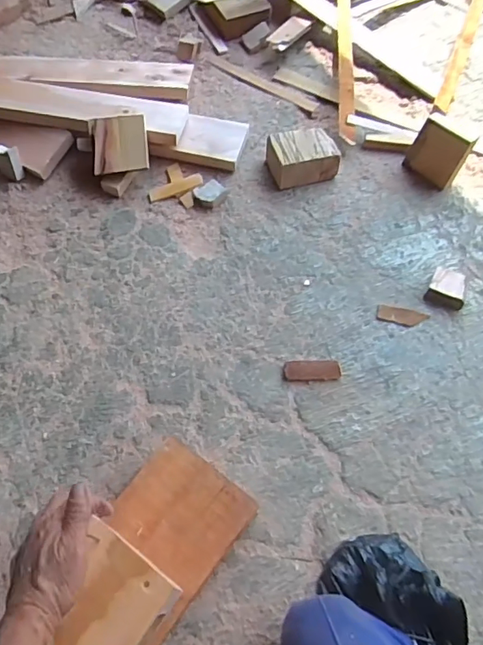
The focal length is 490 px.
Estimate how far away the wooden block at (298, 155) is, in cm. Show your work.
Edge pixels: (265, 159), (341, 159)
Real span: about 15.2 cm
Apparent span = 341 - 265 = 76 px
Distance = focal length * real span / apparent span = 490 * 15.2 / 76 = 98.0 cm
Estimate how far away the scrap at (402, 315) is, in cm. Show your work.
Edge pixels: (377, 307), (428, 318)
Real span: about 8.9 cm
Apparent span = sqrt((428 - 377)^2 + (318 - 307)^2) = 52 px
Distance = focal length * real span / apparent span = 490 * 8.9 / 52 = 83.9 cm
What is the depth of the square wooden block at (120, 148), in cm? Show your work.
Edge pixels: (121, 113), (121, 173)
Real span: about 11.8 cm
Apparent span = 173 - 113 = 60 px
Distance = focal length * real span / apparent span = 490 * 11.8 / 60 = 96.4 cm
